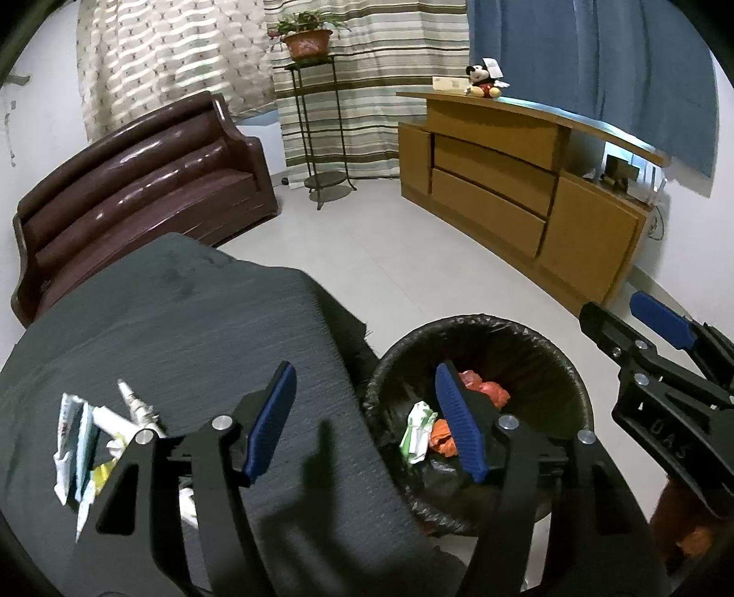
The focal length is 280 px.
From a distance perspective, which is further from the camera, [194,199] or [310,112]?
[310,112]

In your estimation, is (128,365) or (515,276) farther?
(515,276)

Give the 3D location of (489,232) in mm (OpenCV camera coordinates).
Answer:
(536, -286, 1150)

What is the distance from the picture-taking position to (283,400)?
96mm

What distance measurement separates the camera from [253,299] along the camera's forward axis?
0.220 m

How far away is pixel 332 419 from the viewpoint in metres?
0.143

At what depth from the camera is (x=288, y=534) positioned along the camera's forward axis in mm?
96

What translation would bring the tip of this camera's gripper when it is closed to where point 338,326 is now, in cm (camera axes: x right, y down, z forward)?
(-2.9, -0.6, 14.8)

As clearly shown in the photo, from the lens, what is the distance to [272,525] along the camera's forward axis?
0.099m

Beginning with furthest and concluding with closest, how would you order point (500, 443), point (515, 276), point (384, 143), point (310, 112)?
point (384, 143)
point (310, 112)
point (515, 276)
point (500, 443)

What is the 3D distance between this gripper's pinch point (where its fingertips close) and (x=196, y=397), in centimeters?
12.1

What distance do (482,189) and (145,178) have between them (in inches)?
79.01

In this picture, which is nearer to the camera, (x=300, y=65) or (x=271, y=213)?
(x=300, y=65)

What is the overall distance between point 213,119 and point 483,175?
1782 mm

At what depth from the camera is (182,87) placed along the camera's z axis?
1.251 metres

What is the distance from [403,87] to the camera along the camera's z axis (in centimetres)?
142.4

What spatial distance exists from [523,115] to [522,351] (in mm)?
818

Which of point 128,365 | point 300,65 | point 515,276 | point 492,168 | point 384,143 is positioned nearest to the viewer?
point 128,365

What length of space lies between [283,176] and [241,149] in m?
0.689

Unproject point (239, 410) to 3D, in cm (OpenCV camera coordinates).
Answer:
(-4.2, 3.7, 8.0)

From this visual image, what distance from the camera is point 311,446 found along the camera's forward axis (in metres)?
0.132

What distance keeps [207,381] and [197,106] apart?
211.3 cm

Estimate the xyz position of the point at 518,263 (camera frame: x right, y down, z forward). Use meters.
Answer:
(0.629, -0.141, 1.060)

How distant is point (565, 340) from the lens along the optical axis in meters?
0.803

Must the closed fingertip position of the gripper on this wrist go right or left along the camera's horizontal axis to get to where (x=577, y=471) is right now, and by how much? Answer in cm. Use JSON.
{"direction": "right", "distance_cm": 5.5}

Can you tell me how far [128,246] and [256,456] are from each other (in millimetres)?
1618

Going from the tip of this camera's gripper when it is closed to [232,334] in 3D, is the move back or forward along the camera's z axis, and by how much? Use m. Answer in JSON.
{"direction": "forward", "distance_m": 0.063}
